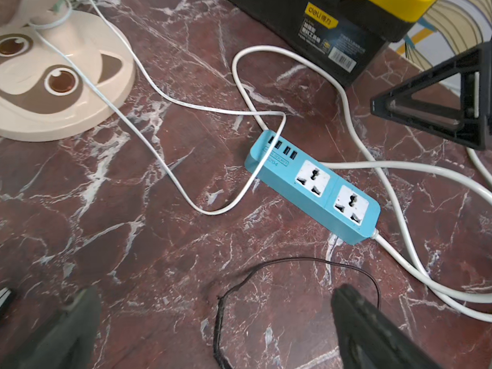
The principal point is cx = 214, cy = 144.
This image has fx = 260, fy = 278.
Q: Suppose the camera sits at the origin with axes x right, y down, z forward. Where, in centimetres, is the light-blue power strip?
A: 10.6, 4.0, 30.8
